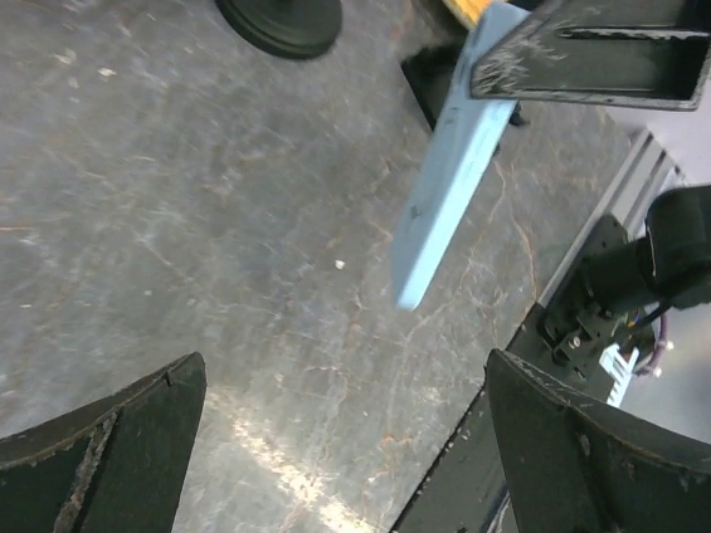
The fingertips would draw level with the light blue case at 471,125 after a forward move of 114 mm.
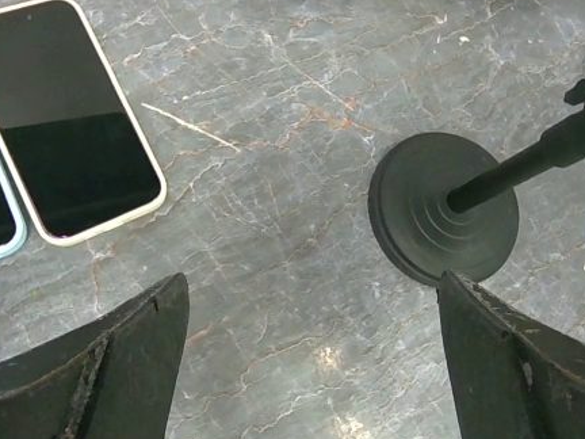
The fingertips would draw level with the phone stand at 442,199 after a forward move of 162 mm.
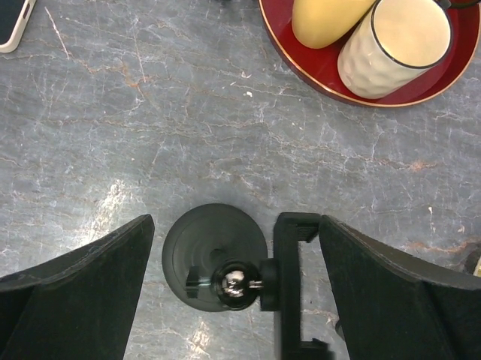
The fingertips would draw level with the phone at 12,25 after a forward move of 255 mm.
